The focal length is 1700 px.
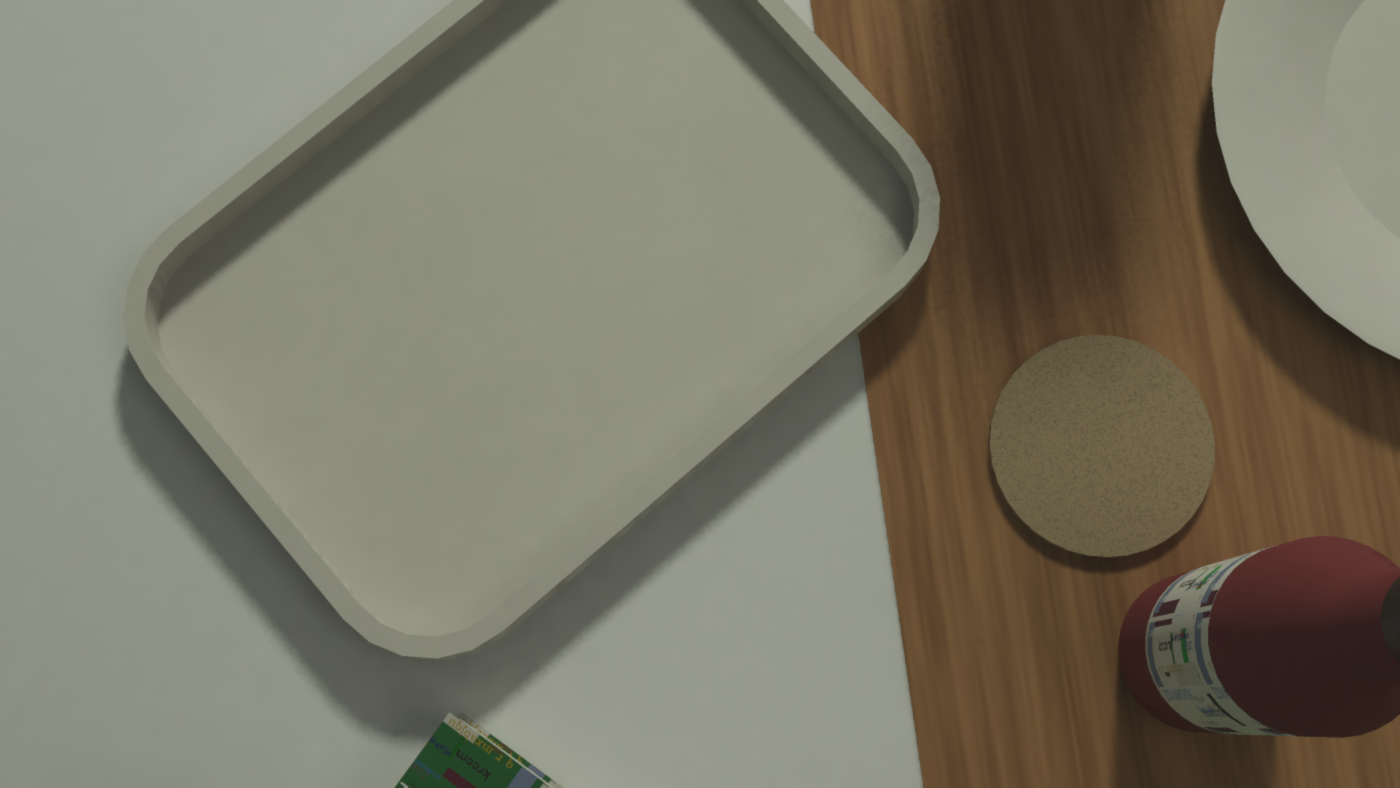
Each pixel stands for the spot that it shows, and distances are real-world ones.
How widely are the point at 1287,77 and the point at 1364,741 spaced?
0.852 ft

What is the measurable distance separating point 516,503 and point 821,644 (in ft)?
0.420

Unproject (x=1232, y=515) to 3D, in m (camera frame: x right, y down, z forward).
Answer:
(0.205, 0.047, 0.655)

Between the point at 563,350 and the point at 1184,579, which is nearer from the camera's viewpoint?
the point at 1184,579

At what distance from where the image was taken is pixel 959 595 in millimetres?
649

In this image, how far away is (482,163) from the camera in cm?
67.7

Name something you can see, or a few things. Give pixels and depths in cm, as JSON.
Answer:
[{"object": "tray", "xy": [524, 292], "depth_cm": 66.8}]

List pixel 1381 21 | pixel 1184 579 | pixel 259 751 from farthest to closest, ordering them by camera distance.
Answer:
pixel 1381 21
pixel 259 751
pixel 1184 579

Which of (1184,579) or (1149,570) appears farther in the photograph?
(1149,570)

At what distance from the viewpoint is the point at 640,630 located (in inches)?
25.50

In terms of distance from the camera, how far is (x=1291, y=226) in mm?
660

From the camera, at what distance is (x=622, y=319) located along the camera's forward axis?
2.185 ft

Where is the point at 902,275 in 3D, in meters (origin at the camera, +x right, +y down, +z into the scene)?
(0.078, -0.045, 0.653)

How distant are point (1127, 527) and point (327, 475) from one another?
30.7cm

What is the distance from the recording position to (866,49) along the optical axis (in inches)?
27.16

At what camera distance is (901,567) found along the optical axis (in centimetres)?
65.1

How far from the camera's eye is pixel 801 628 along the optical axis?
64.8cm

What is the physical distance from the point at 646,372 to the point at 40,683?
25.8 cm
